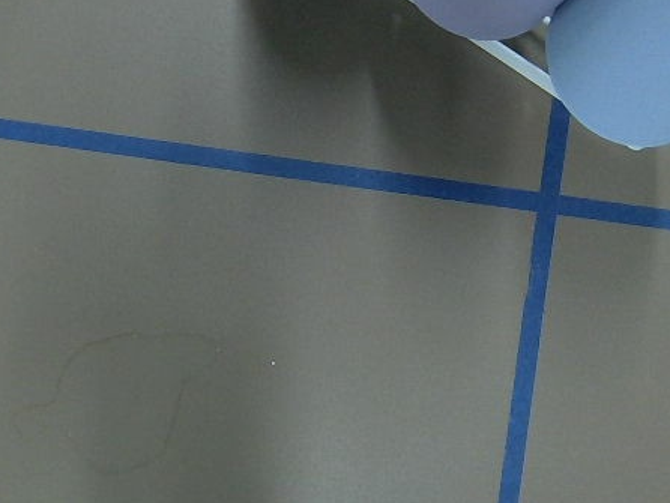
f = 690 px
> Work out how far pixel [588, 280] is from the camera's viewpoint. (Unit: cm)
35.2 cm
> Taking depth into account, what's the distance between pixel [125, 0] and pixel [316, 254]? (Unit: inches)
6.3 in
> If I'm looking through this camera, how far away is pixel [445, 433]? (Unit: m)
0.347 m
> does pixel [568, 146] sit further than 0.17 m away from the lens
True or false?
True
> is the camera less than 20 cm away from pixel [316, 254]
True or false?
False
